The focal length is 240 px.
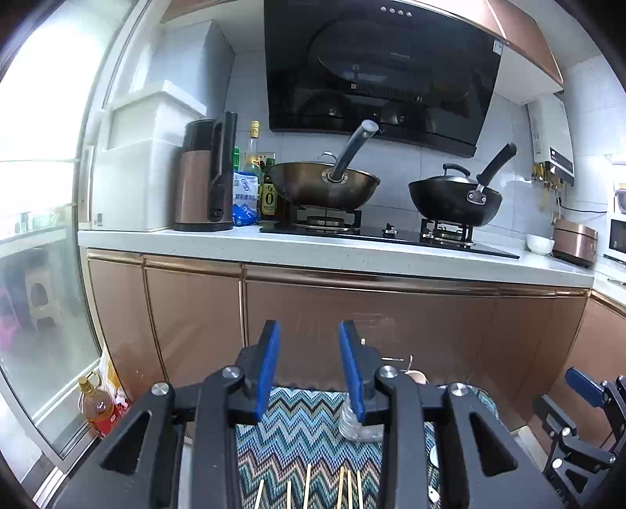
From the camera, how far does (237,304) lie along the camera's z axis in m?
0.46

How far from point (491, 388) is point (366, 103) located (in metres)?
1.06

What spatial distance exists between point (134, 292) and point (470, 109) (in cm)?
128.0

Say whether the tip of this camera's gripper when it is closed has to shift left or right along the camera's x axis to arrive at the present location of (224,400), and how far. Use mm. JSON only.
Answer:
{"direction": "left", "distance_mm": 26}

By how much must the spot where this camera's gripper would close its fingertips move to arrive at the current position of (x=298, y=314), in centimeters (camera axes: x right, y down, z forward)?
(-2.2, 6.3, 32.9)

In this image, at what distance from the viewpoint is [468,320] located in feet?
1.46

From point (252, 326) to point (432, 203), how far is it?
1.891 feet

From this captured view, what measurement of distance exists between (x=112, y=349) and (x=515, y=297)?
1.17 meters

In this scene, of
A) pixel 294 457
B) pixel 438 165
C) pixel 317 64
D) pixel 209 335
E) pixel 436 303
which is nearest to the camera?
pixel 294 457

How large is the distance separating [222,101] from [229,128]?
0.67m

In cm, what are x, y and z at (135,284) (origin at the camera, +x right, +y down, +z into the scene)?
(-42.9, 5.2, 47.6)

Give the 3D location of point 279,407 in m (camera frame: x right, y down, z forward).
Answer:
(-0.065, 0.302, 0.439)

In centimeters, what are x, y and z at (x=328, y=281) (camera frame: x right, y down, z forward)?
(3.3, 3.2, 43.9)

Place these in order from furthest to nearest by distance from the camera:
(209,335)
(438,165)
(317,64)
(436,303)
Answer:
(438,165)
(317,64)
(209,335)
(436,303)

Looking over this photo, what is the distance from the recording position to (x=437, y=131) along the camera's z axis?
0.78 metres

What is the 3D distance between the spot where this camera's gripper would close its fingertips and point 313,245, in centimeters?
29.6

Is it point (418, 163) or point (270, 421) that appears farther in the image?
point (418, 163)

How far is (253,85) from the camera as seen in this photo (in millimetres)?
854

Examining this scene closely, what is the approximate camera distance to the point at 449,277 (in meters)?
0.41

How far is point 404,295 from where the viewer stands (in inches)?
17.19

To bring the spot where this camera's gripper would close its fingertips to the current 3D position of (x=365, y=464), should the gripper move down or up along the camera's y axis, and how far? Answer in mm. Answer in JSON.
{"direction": "down", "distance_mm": 314}

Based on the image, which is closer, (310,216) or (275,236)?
(275,236)

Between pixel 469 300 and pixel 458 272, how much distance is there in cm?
8.2

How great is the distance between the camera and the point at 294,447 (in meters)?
0.34

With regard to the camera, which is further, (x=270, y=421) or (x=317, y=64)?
(x=317, y=64)

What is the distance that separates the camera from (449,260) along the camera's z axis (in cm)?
40.7

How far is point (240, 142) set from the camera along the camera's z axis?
925 mm
